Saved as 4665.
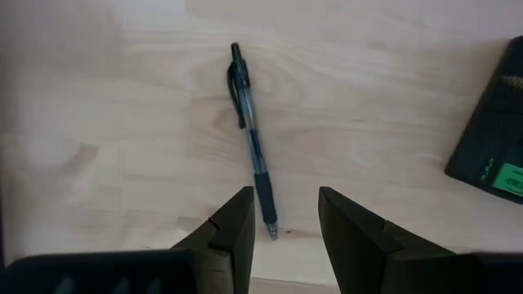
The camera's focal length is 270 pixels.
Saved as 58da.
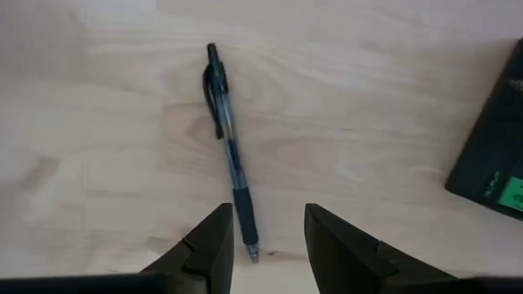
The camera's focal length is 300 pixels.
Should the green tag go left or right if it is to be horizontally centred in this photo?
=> Left.
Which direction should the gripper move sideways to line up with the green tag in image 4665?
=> Right.
